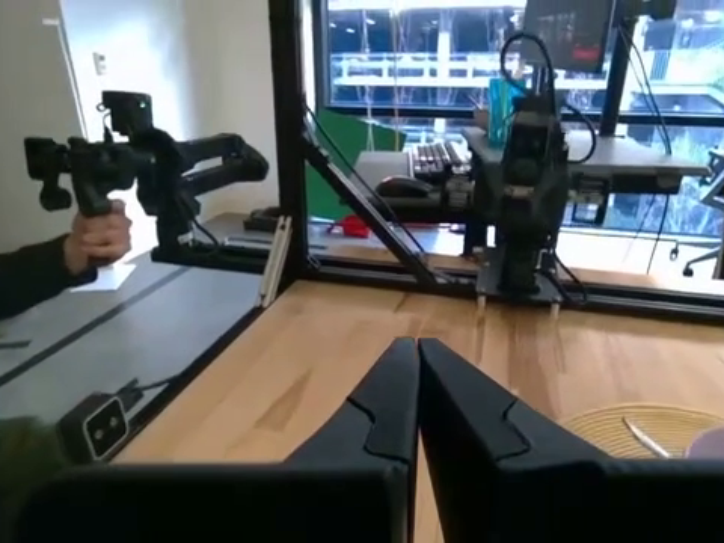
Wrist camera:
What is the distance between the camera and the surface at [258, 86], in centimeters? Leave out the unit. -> 344.9
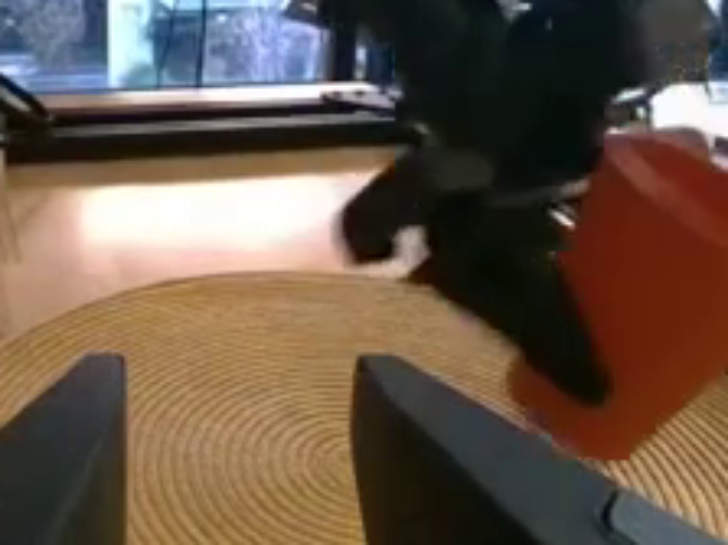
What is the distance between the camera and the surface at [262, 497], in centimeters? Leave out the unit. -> 38.9
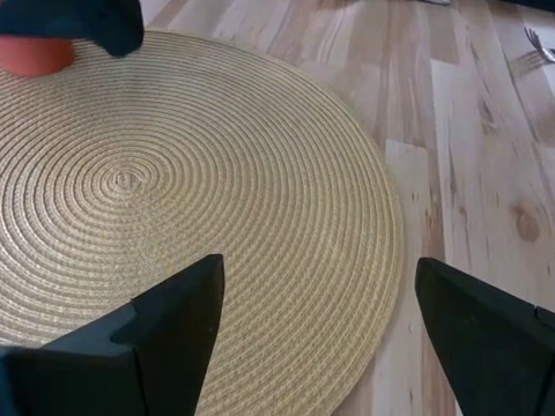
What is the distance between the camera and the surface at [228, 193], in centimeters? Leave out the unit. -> 25.9
